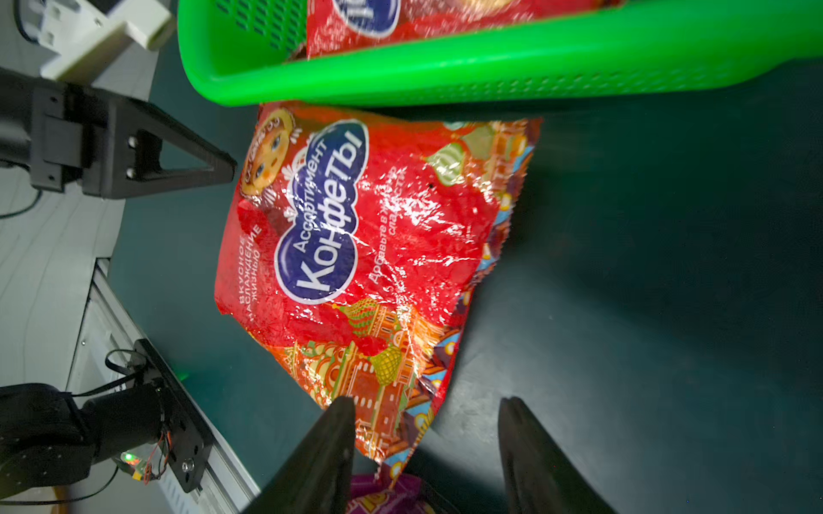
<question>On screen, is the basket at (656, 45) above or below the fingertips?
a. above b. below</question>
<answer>a.</answer>
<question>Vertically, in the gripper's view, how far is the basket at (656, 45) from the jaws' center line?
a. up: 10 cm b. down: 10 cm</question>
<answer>a.</answer>
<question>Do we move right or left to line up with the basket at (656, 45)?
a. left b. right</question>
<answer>b.</answer>
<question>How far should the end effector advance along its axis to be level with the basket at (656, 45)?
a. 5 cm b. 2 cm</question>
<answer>a.</answer>
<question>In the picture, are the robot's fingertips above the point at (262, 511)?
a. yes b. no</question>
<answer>a.</answer>
